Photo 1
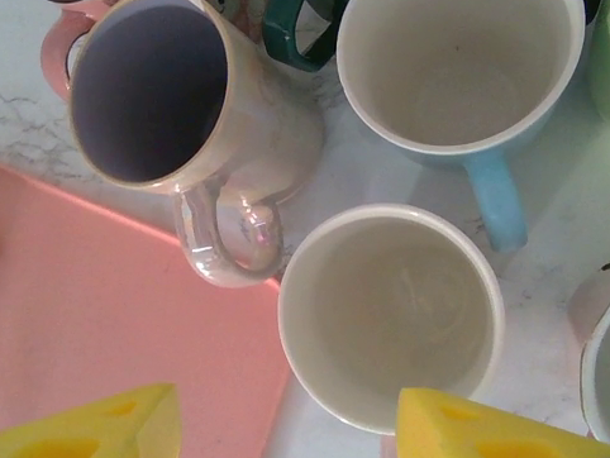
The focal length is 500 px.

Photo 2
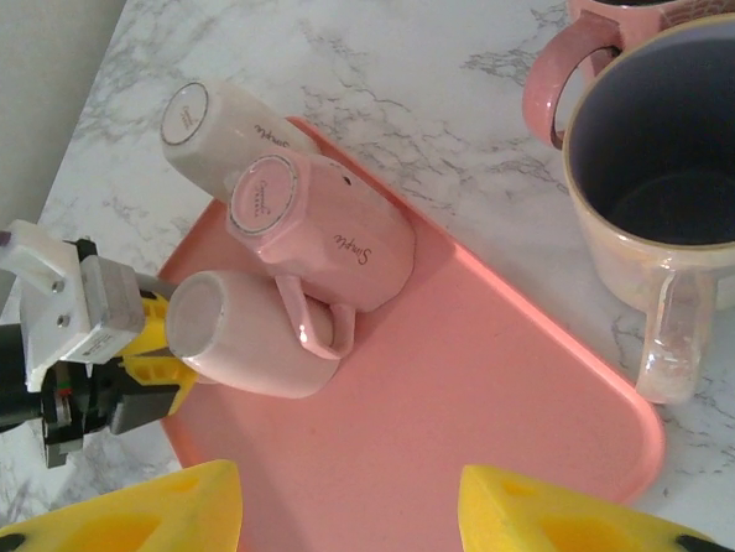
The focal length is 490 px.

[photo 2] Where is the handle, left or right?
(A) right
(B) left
(A)
